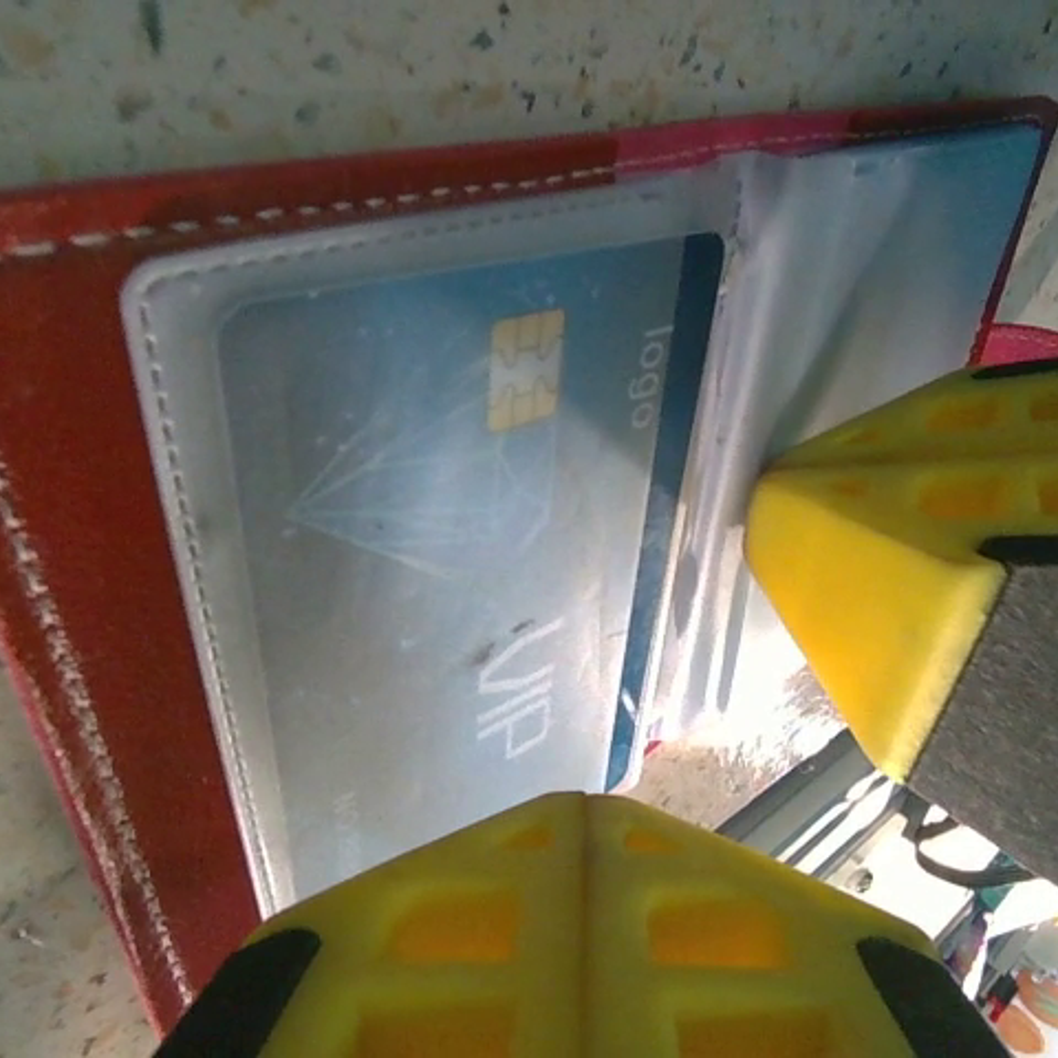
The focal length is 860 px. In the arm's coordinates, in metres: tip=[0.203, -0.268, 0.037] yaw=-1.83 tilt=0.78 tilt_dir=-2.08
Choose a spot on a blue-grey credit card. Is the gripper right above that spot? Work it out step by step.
Blue-grey credit card: pixel (463, 574)
Where the gripper would land: (479, 743)
Gap right in the image: about 0.000 m
Gap up in the image: about 0.027 m
Image right, in the arm's axes = (cos(yaw), sin(yaw)) = (cos(-1.83), sin(-1.83)) = (-0.256, -0.967)
Image up, in the arm's axes = (-sin(yaw), cos(yaw)) = (0.967, -0.256)
Move = gap right * image right + gap up * image up = 0.000 * (-0.256, -0.967) + 0.027 * (0.967, -0.256) = (0.026, -0.007) m
Goal = tip + move = (0.203, -0.268) + (0.026, -0.007) = (0.229, -0.275) m
Length of the move = sqrt(0.026^2 + (-0.007)^2) = 0.027 m
Lined up (within 0.02 m)? 0.027 >= 0.02, so no
